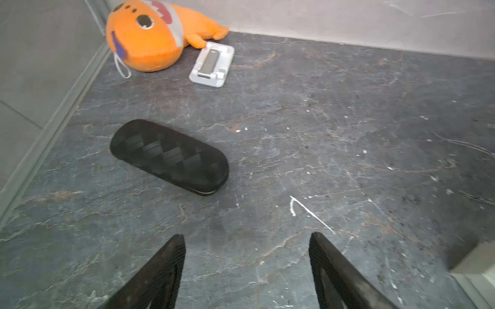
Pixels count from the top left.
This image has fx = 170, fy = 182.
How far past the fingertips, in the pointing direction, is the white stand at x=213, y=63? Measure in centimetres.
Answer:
Estimated 29.2 cm.
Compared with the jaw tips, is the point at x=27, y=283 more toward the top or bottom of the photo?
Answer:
The point at x=27, y=283 is closer to the bottom edge than the jaw tips.
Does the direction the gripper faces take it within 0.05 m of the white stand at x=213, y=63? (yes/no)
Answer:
No
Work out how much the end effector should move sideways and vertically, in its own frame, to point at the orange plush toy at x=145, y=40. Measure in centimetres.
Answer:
Shift 15.4 cm to the left and 10.5 cm up.
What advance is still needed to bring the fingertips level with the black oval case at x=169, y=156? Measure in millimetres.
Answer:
About 124 mm, forward only.
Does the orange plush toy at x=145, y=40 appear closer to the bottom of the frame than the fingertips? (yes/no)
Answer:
No.
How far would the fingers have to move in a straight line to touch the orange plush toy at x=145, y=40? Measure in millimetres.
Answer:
I'd put it at 303 mm.
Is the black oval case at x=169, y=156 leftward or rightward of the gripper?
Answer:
From what I can see, left.
